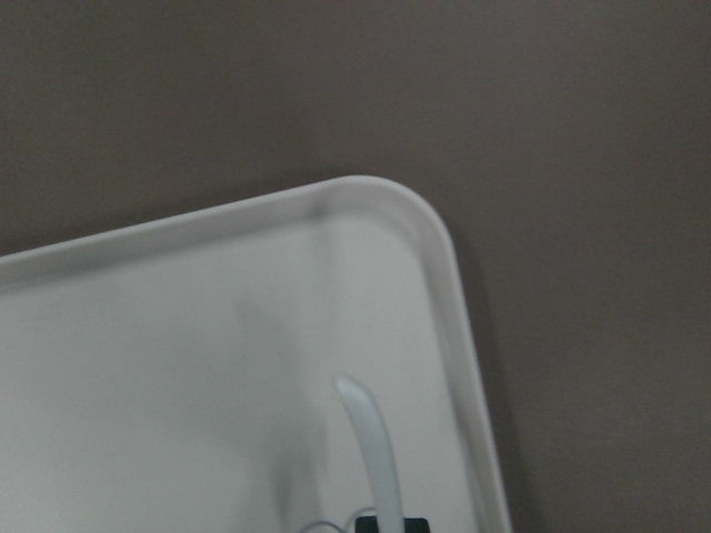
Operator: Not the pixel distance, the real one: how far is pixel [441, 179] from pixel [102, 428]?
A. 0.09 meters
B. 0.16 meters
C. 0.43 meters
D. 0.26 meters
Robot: B
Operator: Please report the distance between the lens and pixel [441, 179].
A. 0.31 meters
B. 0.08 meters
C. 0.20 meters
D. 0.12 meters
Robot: C
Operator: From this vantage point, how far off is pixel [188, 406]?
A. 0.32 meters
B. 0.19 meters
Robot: B
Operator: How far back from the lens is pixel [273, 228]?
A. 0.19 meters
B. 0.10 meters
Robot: A
